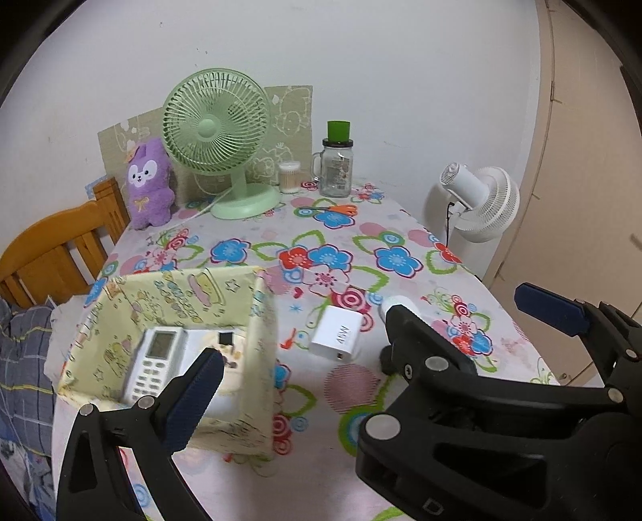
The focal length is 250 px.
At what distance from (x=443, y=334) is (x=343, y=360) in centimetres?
13.8

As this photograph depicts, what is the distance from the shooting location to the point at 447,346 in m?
0.07

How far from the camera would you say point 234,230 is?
46.4cm

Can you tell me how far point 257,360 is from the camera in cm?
16.0

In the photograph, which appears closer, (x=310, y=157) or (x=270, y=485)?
(x=270, y=485)

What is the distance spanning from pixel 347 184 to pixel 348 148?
9.1 cm

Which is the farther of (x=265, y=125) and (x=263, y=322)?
(x=265, y=125)

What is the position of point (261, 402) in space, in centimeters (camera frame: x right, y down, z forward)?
(-4.3, 8.6, 15.4)

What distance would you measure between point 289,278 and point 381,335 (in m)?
0.16

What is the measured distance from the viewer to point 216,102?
11.89 inches

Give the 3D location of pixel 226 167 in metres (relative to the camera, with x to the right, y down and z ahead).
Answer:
(-0.186, -0.217, 0.411)

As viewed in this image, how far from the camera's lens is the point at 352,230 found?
0.46 meters

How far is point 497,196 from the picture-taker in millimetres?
595

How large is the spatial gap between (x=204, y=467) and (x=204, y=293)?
0.18m

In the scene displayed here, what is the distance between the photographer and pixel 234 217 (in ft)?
1.63

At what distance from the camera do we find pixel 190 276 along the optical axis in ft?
0.73

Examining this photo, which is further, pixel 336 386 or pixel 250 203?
pixel 250 203

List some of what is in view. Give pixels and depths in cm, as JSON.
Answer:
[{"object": "white remote", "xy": [155, 359], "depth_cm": 21.7}, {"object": "yellow fabric box", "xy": [257, 321], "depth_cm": 18.2}, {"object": "white charger", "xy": [337, 334], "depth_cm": 25.7}]
